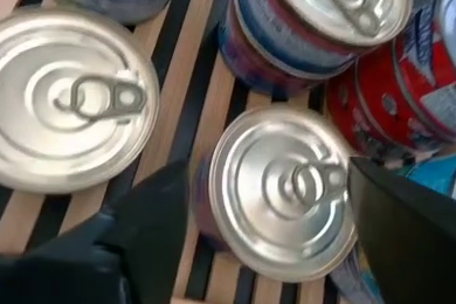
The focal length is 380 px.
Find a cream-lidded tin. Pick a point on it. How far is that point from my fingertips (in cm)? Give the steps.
Where the fingertips would meet: pixel (264, 180), depth: about 10.9 cm
Cream-lidded tin: pixel (281, 191), depth: about 19.4 cm
Forward = object depth - fingertip depth = 19.4 - 10.9 = 8.5 cm
Right of the fingertips: about 1.7 cm
Down from the fingertips: about 2.0 cm
Straight-line distance = sqrt(forward^2 + right^2 + down^2) = sqrt(8.5^2 + 1.7^2 + 2.0^2) = 8.9 cm
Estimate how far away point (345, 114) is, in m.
0.246
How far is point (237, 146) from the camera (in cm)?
19.5
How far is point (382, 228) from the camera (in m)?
0.083
